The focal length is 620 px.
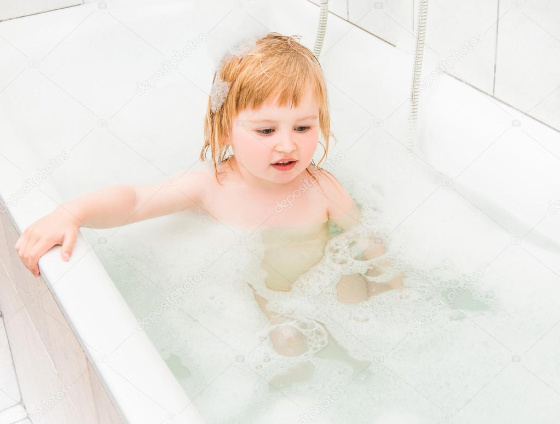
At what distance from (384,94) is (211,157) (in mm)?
375

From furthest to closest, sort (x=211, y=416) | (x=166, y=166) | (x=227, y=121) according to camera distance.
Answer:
(x=166, y=166)
(x=227, y=121)
(x=211, y=416)

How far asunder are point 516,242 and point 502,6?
399 mm

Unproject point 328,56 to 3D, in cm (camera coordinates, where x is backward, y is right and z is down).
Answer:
(-136, 11, -34)

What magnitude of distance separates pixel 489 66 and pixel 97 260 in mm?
755

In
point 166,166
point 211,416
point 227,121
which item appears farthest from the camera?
point 166,166

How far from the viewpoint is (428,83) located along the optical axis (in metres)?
1.19

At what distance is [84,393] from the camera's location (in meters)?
0.81

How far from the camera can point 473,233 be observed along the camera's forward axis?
1.12 m

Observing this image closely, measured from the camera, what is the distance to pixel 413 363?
96 cm

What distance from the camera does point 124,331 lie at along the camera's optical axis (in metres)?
0.69

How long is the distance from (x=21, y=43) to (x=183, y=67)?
0.37m

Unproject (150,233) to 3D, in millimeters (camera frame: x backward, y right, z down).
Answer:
(-1157, -242, 40)

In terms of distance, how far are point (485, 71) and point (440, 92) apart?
0.30 ft

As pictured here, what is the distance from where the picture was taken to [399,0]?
125 cm

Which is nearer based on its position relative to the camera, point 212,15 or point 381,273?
point 381,273

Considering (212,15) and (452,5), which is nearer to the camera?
(452,5)

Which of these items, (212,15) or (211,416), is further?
(212,15)

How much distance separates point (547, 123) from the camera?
103 cm

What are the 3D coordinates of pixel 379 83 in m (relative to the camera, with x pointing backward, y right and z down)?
(-1.27, 0.21, -0.26)

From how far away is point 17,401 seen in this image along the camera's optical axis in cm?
128

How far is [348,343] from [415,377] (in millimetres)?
120

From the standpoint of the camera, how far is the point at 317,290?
1.09 metres
